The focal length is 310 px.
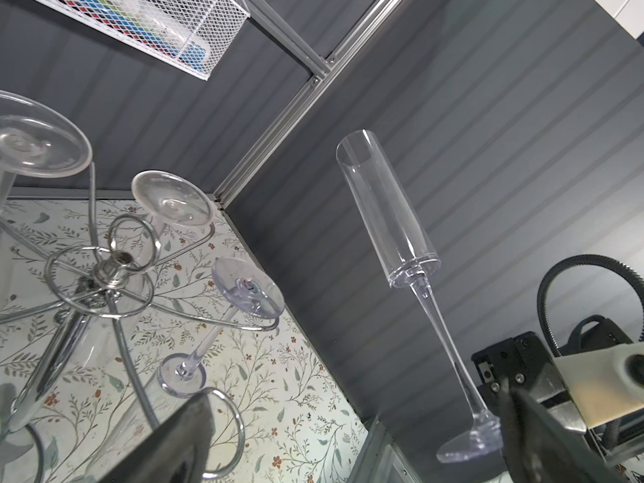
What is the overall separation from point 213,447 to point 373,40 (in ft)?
2.796

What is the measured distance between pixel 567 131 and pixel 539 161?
0.074 metres

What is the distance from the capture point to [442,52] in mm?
679

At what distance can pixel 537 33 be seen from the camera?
1.940ft

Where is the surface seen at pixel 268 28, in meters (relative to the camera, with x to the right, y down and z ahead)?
(-0.094, -0.365, 0.574)

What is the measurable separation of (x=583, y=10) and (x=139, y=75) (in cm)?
84.0

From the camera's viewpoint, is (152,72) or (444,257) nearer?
(152,72)

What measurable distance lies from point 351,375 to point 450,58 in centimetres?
78.4

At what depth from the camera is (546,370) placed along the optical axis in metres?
0.232

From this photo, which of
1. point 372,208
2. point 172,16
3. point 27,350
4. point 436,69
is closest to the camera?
point 372,208

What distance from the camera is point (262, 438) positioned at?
1.931 feet

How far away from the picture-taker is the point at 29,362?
444 millimetres

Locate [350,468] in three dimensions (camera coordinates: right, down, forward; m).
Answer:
(0.065, 0.449, 0.675)

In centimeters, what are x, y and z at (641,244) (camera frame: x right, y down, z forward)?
(63.5, 0.7, 55.0)

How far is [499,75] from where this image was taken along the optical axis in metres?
0.631

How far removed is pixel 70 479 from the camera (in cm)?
40.4

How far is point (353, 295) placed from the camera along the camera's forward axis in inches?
32.96

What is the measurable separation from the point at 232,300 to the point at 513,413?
0.715 ft

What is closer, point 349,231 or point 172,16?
point 172,16

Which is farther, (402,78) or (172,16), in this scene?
(402,78)

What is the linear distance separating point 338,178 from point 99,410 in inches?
24.23

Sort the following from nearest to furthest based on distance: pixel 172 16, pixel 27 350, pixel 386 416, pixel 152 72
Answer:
pixel 172 16 < pixel 27 350 < pixel 152 72 < pixel 386 416

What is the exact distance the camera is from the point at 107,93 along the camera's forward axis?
54.4cm
